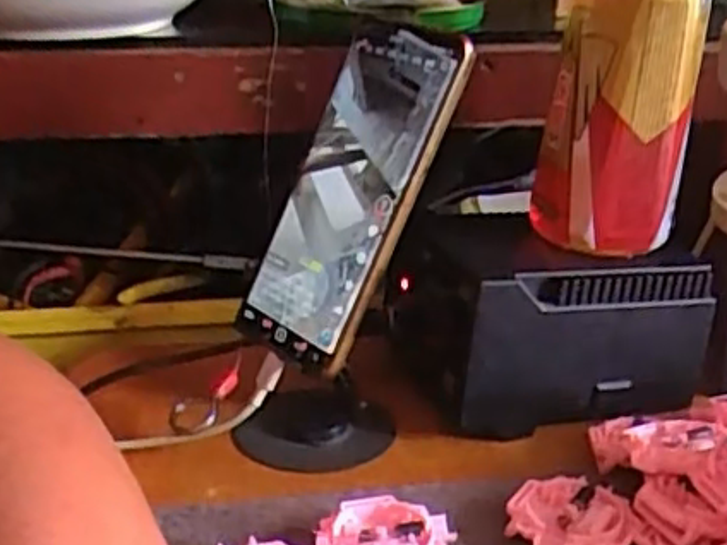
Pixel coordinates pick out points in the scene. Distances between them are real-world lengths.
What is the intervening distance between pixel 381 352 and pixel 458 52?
0.192m

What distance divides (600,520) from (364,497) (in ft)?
0.331

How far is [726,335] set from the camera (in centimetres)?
51.9

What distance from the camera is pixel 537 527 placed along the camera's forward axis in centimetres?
40.0

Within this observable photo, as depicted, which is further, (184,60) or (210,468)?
(184,60)

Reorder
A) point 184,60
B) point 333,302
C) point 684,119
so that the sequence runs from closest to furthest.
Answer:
point 333,302, point 684,119, point 184,60

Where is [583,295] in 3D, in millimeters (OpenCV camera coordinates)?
(110, 12, 485)

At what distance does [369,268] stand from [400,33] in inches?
4.51

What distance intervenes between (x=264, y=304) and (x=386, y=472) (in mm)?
102

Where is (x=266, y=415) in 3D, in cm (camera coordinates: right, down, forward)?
(-5.0, 7.5, 50.1)

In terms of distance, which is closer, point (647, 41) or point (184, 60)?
point (647, 41)

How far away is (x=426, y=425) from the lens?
498mm

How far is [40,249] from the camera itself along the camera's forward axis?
62.7 centimetres

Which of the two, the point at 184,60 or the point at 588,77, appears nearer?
the point at 588,77

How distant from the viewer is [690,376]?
0.509m

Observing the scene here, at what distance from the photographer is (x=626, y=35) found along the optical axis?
476mm

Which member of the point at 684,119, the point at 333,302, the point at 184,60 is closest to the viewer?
the point at 333,302

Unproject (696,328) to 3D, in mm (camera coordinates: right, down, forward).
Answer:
(175, 30, 508)

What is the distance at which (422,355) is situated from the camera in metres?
0.530

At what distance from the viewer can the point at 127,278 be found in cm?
66.1

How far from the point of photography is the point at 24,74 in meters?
0.531

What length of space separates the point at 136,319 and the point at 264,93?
0.551 ft

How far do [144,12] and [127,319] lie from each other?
190mm
